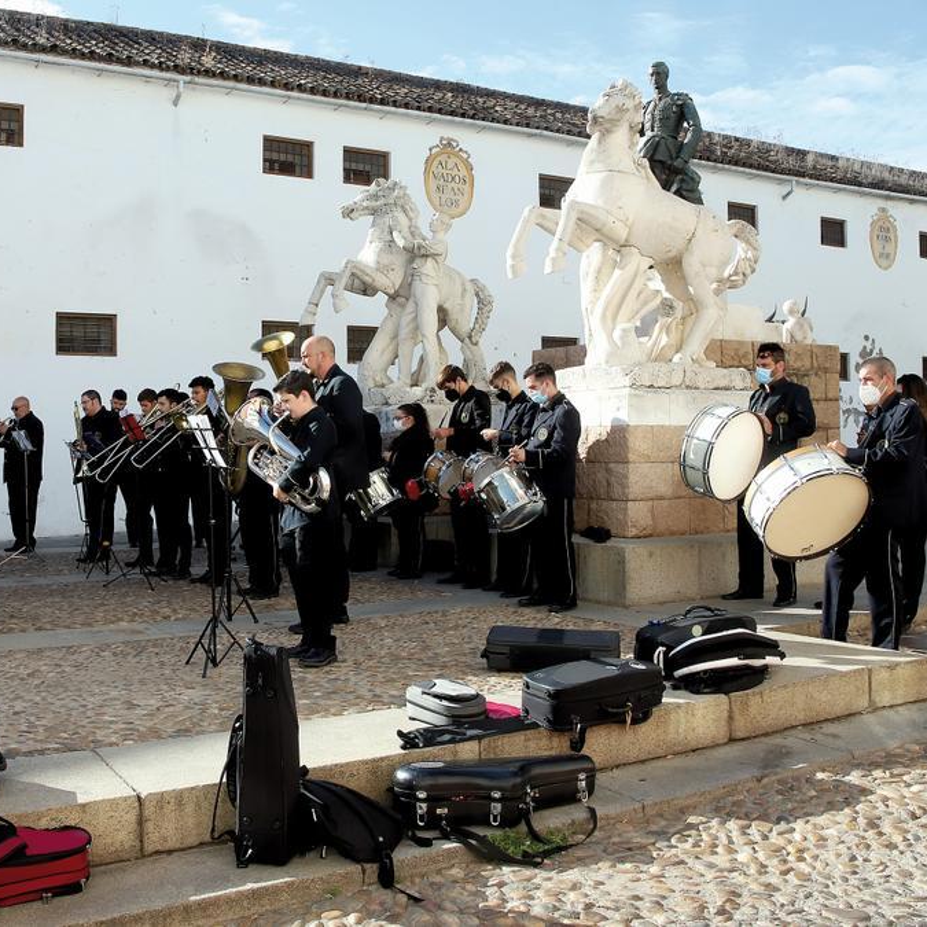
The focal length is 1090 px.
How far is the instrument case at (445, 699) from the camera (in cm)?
436.3
